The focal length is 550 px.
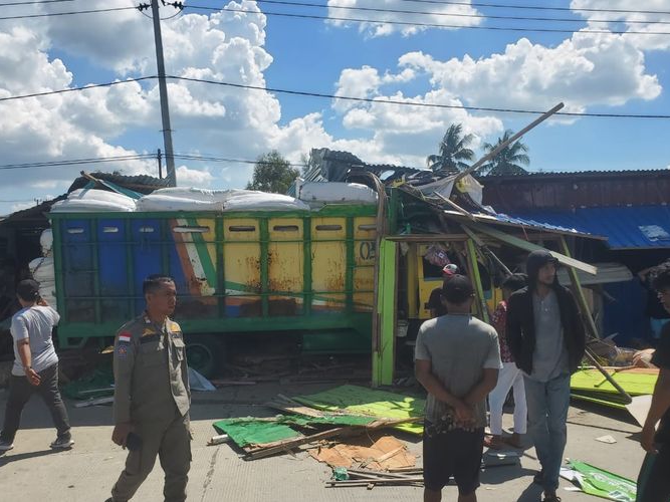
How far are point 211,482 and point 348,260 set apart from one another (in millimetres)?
3885

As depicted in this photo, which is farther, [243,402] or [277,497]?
[243,402]

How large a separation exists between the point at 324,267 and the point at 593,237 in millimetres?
4145

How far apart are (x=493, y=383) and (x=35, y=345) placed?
4.17m

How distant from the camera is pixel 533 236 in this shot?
7822mm

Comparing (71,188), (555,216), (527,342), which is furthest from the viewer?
(555,216)

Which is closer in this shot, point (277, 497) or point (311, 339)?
point (277, 497)

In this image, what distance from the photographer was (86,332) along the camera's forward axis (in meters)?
7.42

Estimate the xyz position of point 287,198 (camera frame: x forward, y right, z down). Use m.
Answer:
(7.70, -0.66, -0.74)

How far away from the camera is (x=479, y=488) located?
14.3 feet

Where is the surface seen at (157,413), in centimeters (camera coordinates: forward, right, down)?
(334, -109, 99)

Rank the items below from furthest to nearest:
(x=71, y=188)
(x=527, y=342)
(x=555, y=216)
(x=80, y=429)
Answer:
(x=555, y=216) → (x=71, y=188) → (x=80, y=429) → (x=527, y=342)

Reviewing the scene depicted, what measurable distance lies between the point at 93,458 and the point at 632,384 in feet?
20.0

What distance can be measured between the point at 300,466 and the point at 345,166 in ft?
21.1

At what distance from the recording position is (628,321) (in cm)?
1112

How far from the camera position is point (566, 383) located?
3.97 m

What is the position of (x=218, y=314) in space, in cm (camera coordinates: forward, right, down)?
(765, -163, 89)

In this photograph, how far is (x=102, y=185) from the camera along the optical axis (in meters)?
8.72

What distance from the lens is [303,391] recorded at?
7.40 meters

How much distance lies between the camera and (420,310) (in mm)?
7601

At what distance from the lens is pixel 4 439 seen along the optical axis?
5.22m

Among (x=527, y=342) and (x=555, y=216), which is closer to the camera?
(x=527, y=342)

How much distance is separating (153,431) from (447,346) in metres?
1.85
